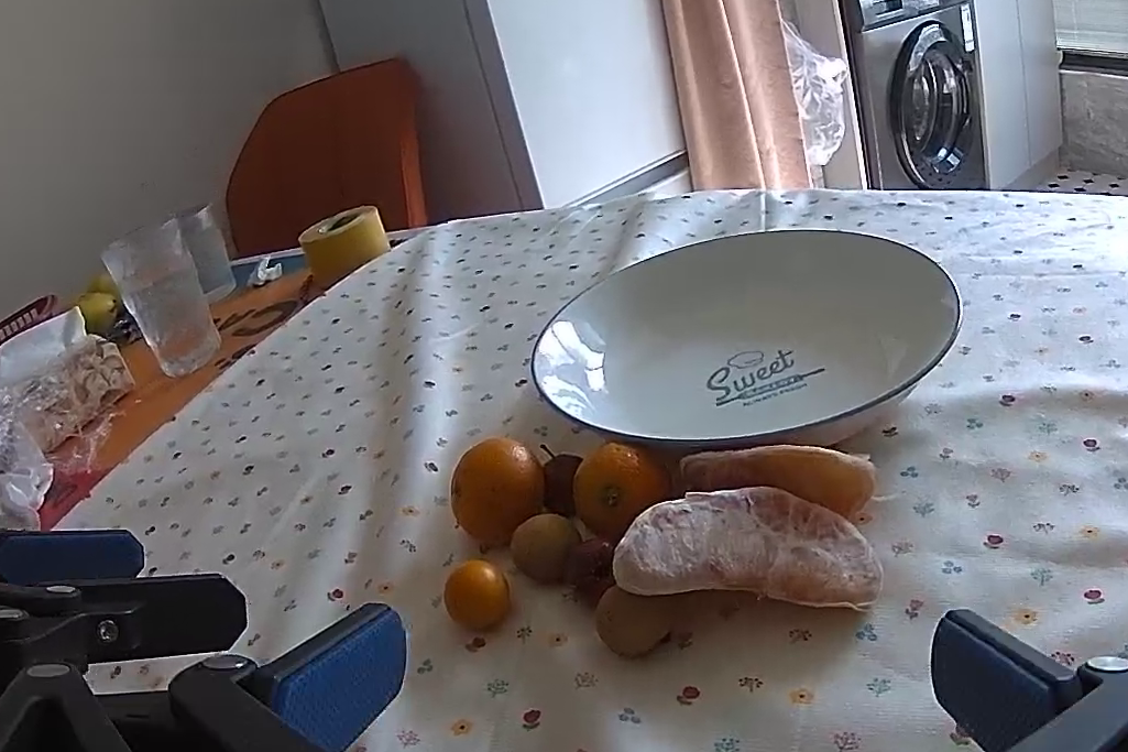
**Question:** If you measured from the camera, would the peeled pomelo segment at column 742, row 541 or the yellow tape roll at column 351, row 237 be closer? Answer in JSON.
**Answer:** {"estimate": "peeled pomelo segment"}

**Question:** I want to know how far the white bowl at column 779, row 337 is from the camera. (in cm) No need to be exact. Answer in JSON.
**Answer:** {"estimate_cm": 43}

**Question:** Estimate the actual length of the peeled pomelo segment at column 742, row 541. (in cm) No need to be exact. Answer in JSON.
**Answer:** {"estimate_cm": 9}

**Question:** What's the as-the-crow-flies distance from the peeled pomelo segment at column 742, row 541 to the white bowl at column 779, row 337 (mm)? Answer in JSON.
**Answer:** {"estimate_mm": 178}

